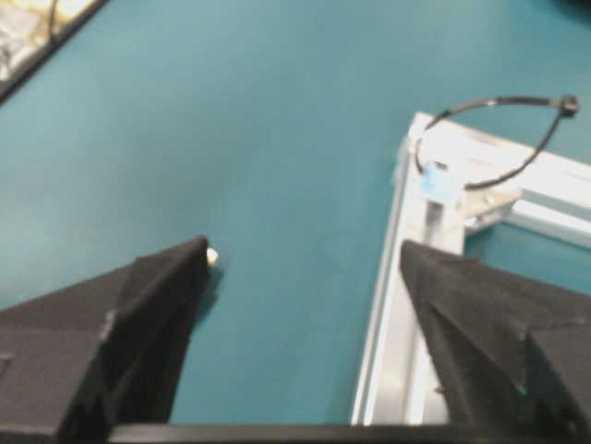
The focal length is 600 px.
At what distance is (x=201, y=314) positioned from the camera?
25.1cm

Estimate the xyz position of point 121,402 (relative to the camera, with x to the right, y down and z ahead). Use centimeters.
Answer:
(-3.3, 3.4, 11.7)

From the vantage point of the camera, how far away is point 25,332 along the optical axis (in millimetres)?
86

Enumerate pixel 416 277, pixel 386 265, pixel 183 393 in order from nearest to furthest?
1. pixel 416 277
2. pixel 183 393
3. pixel 386 265

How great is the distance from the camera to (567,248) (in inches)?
12.27

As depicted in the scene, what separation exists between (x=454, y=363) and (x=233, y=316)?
0.14 metres

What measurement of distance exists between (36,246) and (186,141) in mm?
91

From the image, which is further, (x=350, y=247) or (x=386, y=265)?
(x=350, y=247)

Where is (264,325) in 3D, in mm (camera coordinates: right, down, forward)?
(-12, 40, 254)

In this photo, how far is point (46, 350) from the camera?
0.267 feet

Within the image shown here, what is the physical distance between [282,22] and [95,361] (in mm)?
335

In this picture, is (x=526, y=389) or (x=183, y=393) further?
(x=183, y=393)

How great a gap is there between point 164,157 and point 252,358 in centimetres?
11.3

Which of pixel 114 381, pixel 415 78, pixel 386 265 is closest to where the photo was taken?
pixel 114 381

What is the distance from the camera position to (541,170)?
0.986 feet

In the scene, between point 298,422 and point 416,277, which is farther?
point 298,422

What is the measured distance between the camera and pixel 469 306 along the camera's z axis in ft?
0.37

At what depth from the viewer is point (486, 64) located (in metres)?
0.39

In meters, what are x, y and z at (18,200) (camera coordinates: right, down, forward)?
(-0.122, -0.013, 0.268)

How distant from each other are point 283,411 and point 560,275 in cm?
16.0

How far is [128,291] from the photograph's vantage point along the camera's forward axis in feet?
0.35

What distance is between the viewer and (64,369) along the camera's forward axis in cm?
7.9

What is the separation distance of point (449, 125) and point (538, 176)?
0.05 meters
